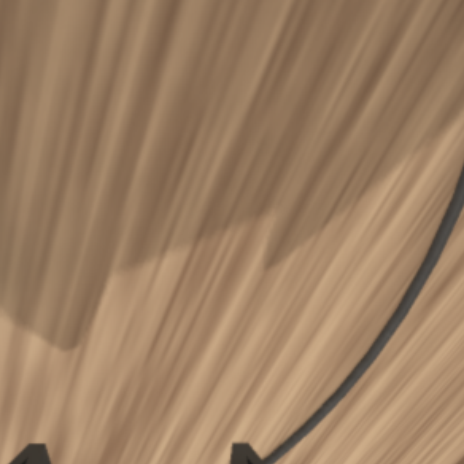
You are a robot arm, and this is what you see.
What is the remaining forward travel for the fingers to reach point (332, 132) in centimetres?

4.9 cm

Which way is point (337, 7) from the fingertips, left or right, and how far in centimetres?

4.4 cm right

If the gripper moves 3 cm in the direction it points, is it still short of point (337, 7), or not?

yep

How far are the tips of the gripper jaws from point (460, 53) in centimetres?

12.9 cm

